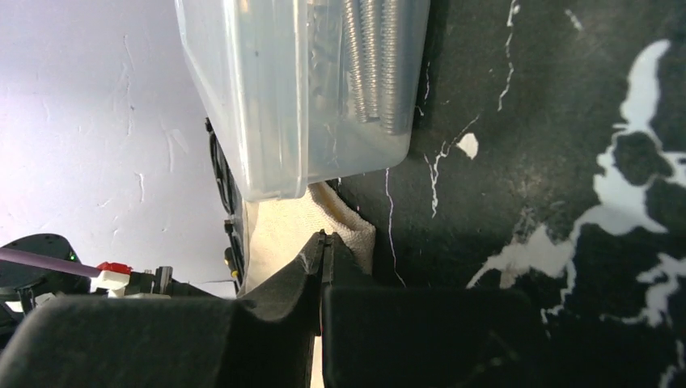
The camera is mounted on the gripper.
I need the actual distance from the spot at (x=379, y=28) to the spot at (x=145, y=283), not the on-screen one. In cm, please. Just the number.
26.3
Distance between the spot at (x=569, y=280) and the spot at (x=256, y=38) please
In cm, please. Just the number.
7.2
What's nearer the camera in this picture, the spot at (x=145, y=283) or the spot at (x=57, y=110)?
spot at (x=145, y=283)
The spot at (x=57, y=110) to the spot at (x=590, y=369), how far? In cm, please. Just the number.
71.9
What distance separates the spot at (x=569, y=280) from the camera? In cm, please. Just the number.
6.1
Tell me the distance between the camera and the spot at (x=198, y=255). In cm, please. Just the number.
74.5
